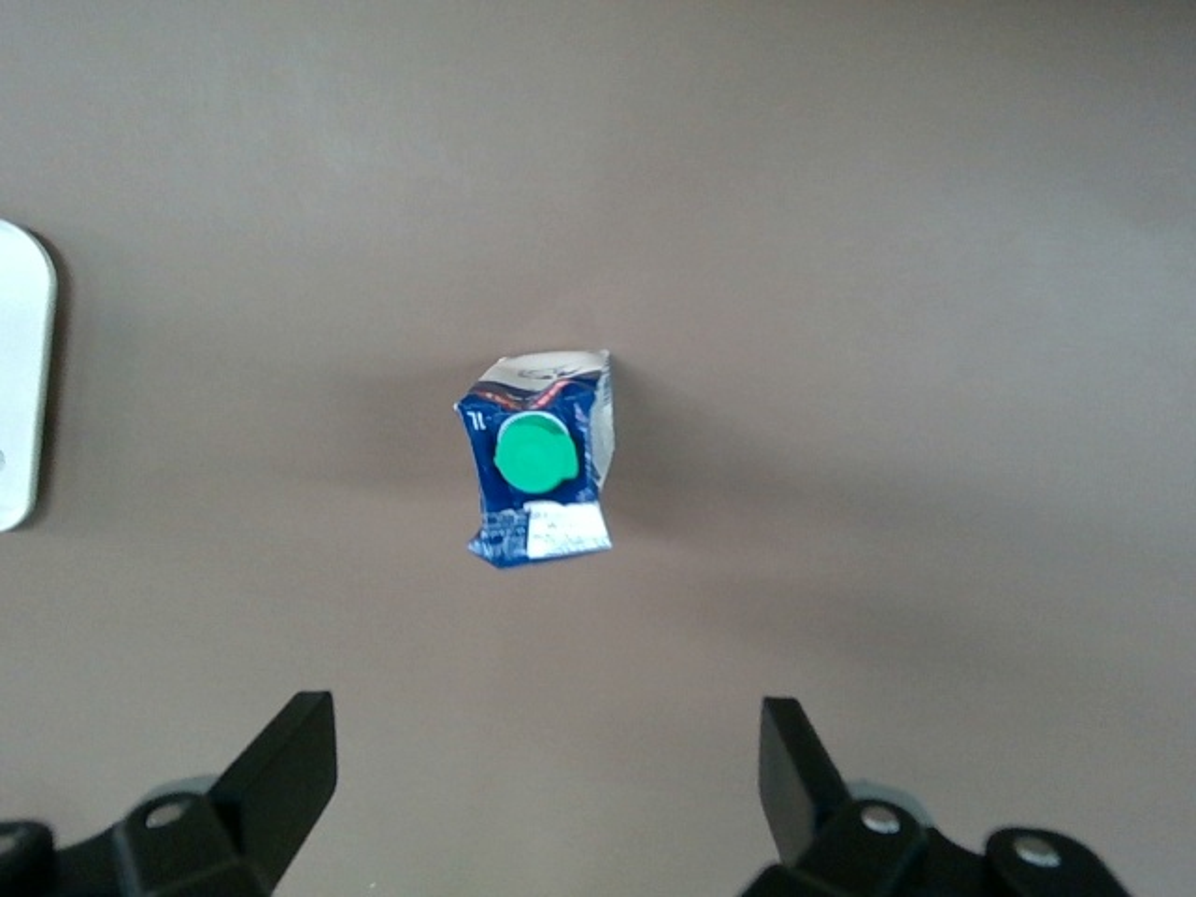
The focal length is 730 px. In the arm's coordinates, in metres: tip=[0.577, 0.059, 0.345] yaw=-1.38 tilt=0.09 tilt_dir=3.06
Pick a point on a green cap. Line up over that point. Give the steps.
Green cap: at (537, 453)
Going straight down, the gripper lands at: (582, 520)
Error right in the picture ≈ -0.019 m
Error up in the picture ≈ 0.030 m
Picture right, in the arm's axes = (cos(yaw), sin(yaw)) = (cos(-1.38), sin(-1.38)) = (0.190, -0.982)
Picture up, in the arm's axes = (-sin(yaw), cos(yaw)) = (0.982, 0.190)
Move = error right × picture right + error up × picture up = -0.019 × (0.190, -0.982) + 0.030 × (0.982, 0.190) = (0.026, 0.024) m
Goal = tip + move = (0.577, 0.059) + (0.026, 0.024) = (0.603, 0.083) m
Distance to move = √(0.026² + 0.024²) = 0.035 m
Lined up already (within 0.02 m)? 0.035 ≥ 0.02, so no
